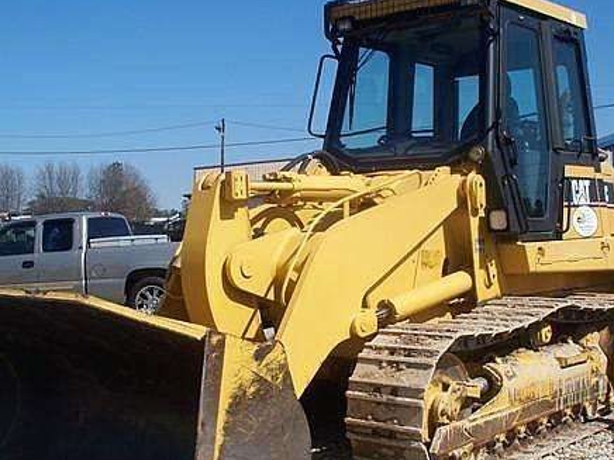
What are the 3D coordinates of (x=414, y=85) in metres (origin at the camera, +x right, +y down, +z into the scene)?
(0.78, -1.05, 7.15)

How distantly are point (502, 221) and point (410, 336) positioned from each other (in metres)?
1.39

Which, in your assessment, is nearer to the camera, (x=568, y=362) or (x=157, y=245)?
(x=568, y=362)

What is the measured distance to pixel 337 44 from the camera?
7.47m

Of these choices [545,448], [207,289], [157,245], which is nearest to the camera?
[207,289]

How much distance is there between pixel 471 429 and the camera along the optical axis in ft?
18.2

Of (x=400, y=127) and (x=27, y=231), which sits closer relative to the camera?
(x=400, y=127)

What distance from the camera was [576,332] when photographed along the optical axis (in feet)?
23.8

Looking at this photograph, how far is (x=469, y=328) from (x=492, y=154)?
1343 millimetres

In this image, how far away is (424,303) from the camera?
234 inches

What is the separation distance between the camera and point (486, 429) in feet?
18.7

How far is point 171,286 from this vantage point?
20.5 ft

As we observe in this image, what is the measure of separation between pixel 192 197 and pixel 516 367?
2.29m

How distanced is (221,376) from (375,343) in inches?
63.5

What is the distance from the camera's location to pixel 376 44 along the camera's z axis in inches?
289

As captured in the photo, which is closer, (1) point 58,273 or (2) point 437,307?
(2) point 437,307

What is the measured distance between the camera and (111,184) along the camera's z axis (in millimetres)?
74539

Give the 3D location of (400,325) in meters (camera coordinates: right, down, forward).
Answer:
(0.55, 0.56, 5.77)

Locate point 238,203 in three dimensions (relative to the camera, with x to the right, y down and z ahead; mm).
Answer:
(-389, -152, 5637)

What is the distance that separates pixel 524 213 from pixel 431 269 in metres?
0.85

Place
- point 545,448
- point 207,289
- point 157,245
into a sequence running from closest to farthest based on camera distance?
point 207,289
point 545,448
point 157,245

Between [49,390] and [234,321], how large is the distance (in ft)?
3.86

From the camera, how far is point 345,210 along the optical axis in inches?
245
